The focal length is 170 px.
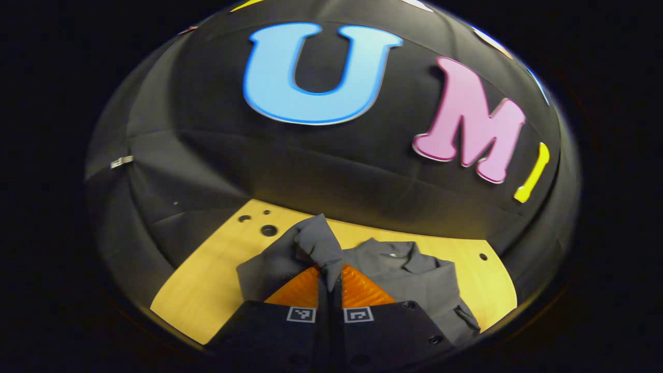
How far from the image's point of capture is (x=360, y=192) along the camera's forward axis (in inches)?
17.19

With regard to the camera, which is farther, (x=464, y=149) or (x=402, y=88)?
(x=464, y=149)

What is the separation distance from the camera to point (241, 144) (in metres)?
0.381

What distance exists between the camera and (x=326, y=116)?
30.9 cm

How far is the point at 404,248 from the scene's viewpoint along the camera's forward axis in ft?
1.521

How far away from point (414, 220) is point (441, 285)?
0.259m

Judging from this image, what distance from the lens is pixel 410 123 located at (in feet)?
0.966

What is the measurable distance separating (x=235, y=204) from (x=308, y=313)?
0.597m

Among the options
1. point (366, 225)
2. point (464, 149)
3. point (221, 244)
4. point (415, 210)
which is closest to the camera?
point (464, 149)

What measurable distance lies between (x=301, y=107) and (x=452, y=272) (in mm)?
664

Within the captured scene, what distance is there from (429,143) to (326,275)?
13.94 inches

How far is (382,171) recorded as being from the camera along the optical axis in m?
0.381

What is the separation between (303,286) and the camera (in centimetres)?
9.6

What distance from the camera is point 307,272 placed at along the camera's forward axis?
0.395 ft

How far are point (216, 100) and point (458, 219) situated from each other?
85.0 cm

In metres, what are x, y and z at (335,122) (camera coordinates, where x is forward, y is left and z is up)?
(0.317, -0.009, 0.161)

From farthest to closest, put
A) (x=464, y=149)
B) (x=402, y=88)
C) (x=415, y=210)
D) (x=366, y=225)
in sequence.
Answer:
(x=366, y=225) → (x=415, y=210) → (x=464, y=149) → (x=402, y=88)

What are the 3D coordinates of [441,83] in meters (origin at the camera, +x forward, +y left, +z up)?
(0.218, -0.231, 0.258)

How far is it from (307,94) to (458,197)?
0.499 m

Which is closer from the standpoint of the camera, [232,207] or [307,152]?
[307,152]

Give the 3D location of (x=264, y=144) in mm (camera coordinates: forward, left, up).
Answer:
(375, 167, 132)

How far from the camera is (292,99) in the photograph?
290 millimetres

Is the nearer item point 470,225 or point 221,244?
point 221,244
